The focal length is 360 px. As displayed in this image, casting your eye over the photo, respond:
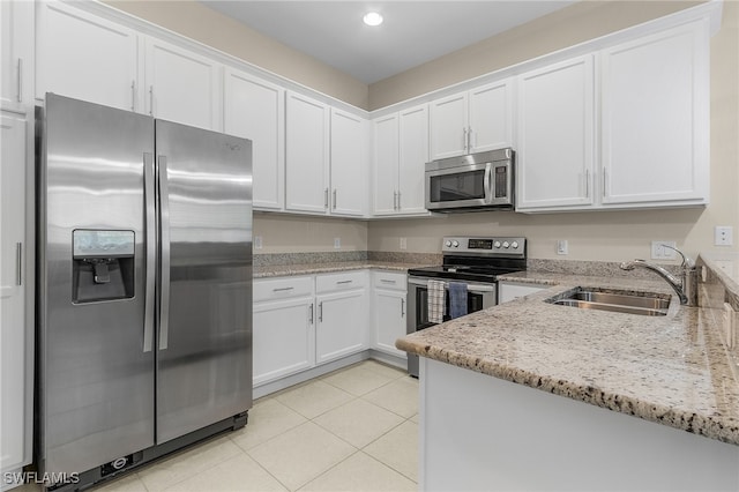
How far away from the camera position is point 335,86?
3.85 m

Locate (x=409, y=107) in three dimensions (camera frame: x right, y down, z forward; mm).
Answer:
(381, -1319, 3436)

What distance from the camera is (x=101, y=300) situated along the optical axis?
1.69 m

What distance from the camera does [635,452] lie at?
0.65m

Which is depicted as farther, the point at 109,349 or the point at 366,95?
the point at 366,95

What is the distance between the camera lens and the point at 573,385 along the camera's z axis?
25.1 inches

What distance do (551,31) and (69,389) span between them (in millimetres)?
3932

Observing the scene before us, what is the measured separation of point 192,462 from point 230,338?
651mm

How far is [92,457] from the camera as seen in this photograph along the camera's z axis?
1.67m

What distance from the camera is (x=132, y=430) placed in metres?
1.78

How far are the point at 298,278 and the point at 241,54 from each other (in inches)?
77.9

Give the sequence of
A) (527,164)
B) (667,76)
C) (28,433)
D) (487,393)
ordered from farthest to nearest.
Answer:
(527,164), (667,76), (28,433), (487,393)

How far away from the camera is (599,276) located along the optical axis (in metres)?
2.61

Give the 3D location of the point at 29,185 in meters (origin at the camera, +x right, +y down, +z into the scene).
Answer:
(-1.61, -0.29, 1.70)

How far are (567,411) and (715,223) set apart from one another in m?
2.36

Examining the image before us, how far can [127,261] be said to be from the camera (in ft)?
5.84

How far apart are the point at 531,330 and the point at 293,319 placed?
210cm

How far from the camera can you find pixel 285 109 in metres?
2.99

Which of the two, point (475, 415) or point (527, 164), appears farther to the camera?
point (527, 164)

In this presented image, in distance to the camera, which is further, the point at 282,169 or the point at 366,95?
the point at 366,95

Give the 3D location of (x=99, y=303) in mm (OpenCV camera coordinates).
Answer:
(-1259, 267, 1679)

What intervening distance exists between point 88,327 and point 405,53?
337 centimetres

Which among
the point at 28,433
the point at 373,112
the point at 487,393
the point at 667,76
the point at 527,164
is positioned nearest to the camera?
the point at 487,393
